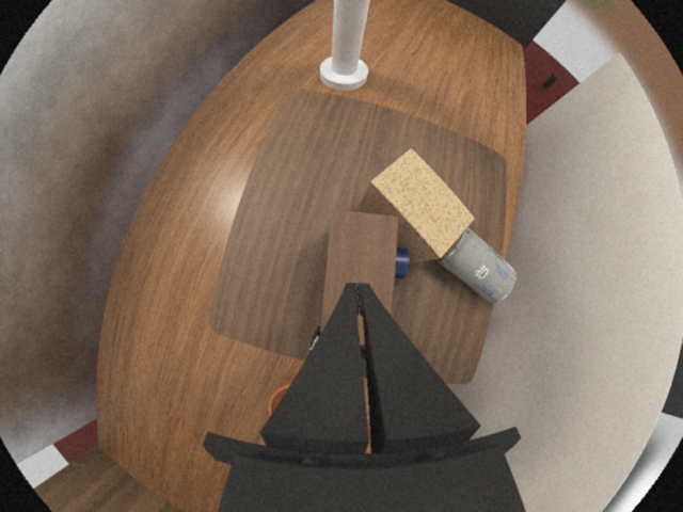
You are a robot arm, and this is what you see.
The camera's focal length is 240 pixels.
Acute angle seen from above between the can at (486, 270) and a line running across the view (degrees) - 34°
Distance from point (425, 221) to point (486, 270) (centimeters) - 12 cm
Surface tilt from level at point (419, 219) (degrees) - 0°
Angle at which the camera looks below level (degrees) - 84°
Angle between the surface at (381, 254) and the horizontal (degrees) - 0°
